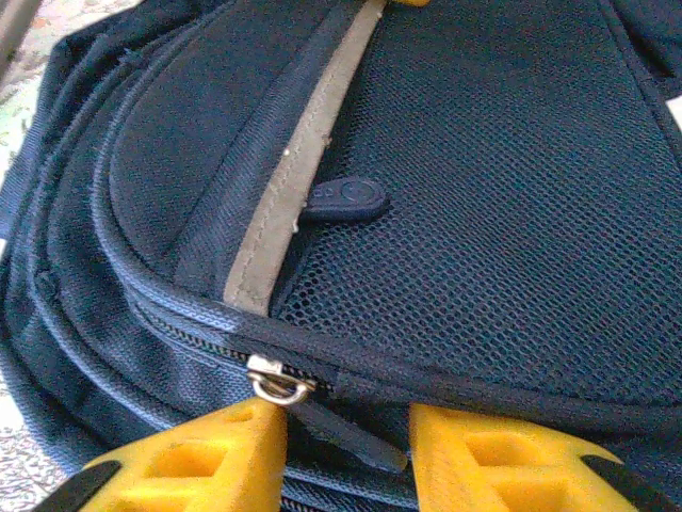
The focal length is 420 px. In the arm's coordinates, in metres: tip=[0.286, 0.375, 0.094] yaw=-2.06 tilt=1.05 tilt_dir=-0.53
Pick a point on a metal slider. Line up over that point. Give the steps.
Metal slider: pixel (273, 378)
Going straight down, the gripper lands at: (349, 414)
Offset right in the image ~ -0.016 m
Offset up in the image ~ 0.002 m
Image right, in the arm's axes = (cos(yaw), sin(yaw)) = (cos(-2.06), sin(-2.06)) = (-0.470, -0.883)
Image up, in the arm's axes = (-sin(yaw), cos(yaw)) = (0.883, -0.470)
Move = offset right * image right + offset up * image up = -0.016 * (-0.470, -0.883) + 0.002 * (0.883, -0.470) = (0.009, 0.013) m
Goal = tip + move = (0.286, 0.375) + (0.009, 0.013) = (0.295, 0.388) m
Distance to move = sqrt(0.009**2 + 0.013**2) = 0.016 m
Lined up already (within 0.02 m)? 0.016 < 0.02, so yes
